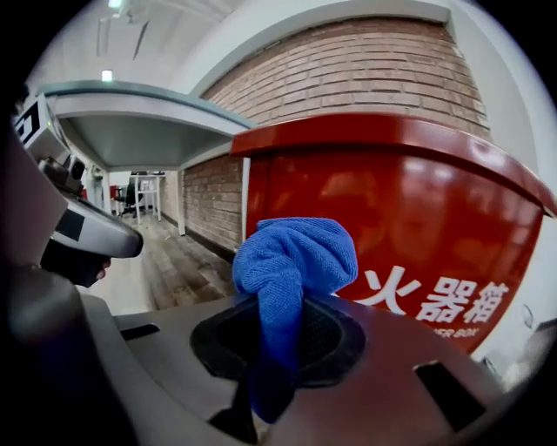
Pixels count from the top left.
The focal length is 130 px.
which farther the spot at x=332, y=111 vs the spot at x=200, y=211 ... The spot at x=200, y=211.
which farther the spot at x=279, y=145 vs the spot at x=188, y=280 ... The spot at x=188, y=280.
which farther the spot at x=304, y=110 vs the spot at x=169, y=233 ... The spot at x=169, y=233.
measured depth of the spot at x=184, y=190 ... 117.1 centimetres.
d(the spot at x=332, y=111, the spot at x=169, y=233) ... 178.1 centimetres.
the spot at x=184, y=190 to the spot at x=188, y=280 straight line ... 99.1 centimetres.
